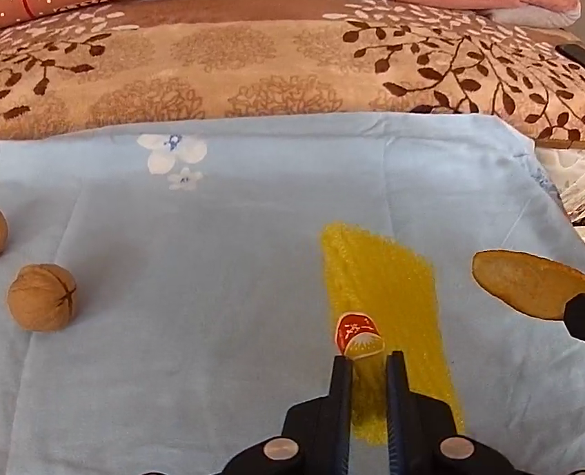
### What's farther from the viewpoint: the spot at [385, 283] or the spot at [455, 59]?
The spot at [455, 59] is further away.

### Work out how far the spot at [468, 329] is from the camera's viewpoint.
About 206 mm.

### Of the spot at [508, 164] and the spot at [81, 201], which has the smaller depth?
Looks like the spot at [81, 201].

### What depth does the camera see the spot at [399, 228] at?
Its depth is about 255 mm.

### So how far away from us is the spot at [426, 249] in this picture?
244 mm.

### Please estimate how far the spot at [508, 164] lies from the spot at [468, 329].
It comes to 161 mm.

